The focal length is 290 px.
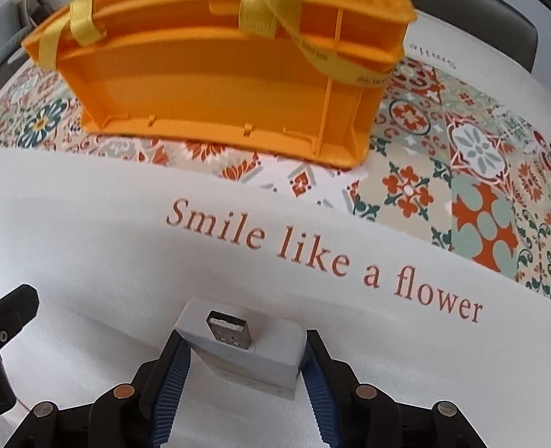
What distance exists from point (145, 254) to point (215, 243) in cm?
5.7

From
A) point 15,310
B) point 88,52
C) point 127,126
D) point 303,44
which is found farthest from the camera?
point 127,126

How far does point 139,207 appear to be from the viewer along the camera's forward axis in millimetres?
222

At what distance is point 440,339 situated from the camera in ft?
0.589

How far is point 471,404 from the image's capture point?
0.156m

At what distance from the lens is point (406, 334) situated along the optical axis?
18.1cm

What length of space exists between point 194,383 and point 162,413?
11.5 centimetres

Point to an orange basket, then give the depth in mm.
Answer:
(221, 65), 175 mm

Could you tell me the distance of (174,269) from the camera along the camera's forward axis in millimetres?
200

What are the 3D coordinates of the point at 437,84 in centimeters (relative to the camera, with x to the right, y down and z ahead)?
(21.9, -19.3, 30.6)

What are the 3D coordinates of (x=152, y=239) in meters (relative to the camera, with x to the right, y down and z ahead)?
(-0.096, 0.011, 0.209)

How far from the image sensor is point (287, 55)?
155 millimetres

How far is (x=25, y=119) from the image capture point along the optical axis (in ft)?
0.975

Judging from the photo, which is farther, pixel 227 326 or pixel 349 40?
pixel 349 40

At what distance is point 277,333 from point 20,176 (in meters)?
0.364

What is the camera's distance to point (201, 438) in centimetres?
14.9

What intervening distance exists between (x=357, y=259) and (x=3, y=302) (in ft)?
0.721

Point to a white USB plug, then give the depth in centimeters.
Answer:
(240, 349), 9.3 centimeters

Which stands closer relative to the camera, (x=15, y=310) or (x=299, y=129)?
(x=15, y=310)
